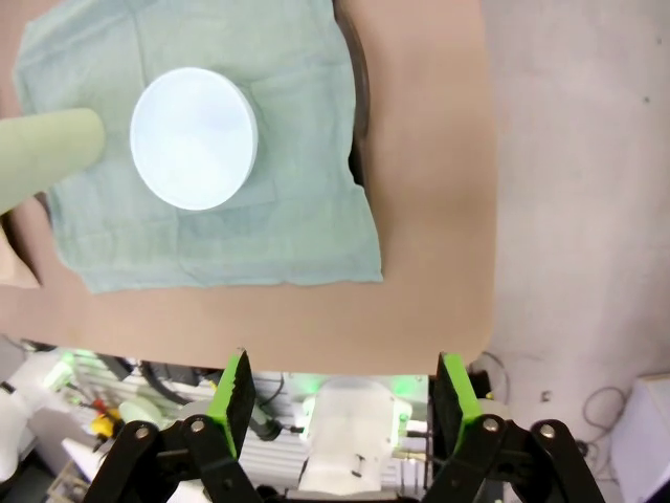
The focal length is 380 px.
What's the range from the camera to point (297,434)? about 65.0 centimetres
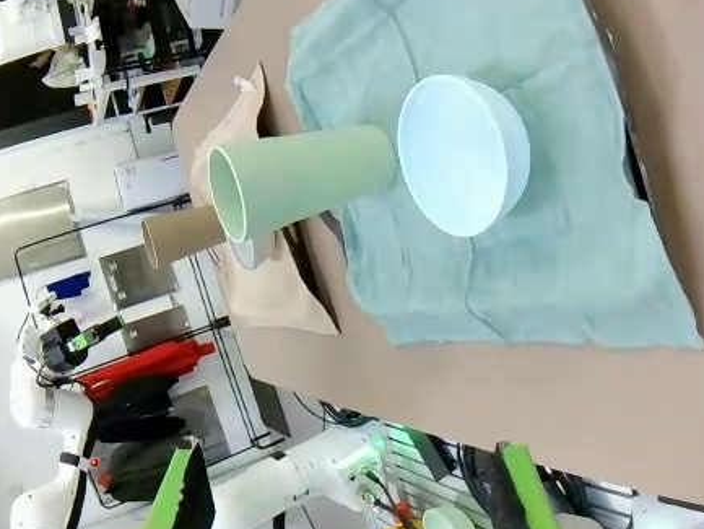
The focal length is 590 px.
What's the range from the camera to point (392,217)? about 58.5 centimetres
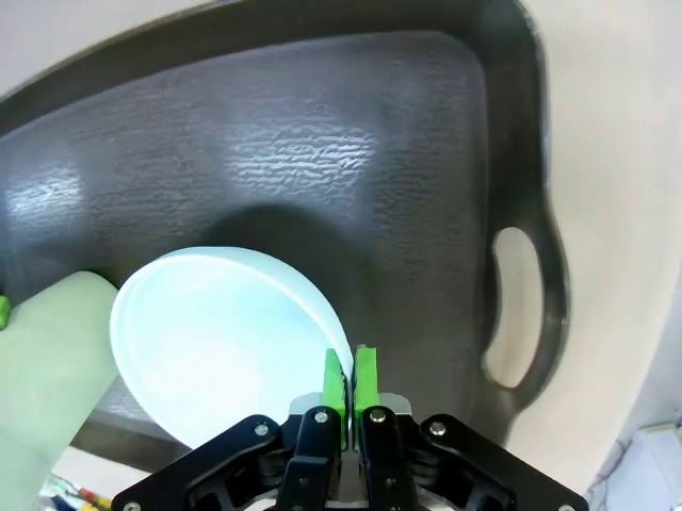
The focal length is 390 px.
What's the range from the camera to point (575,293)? about 17.6 centimetres
